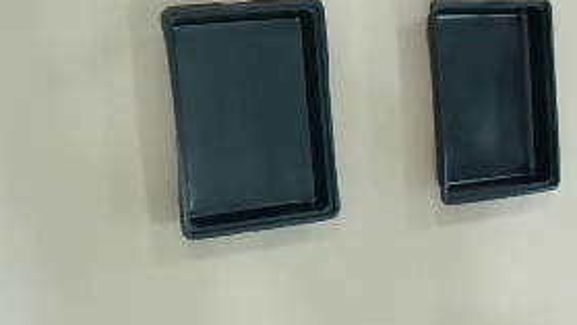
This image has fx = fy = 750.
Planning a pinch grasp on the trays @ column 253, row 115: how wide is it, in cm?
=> 13.0 centimeters
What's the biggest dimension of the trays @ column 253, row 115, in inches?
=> 7.5 inches
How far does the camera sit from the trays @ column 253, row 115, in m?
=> 0.639 meters
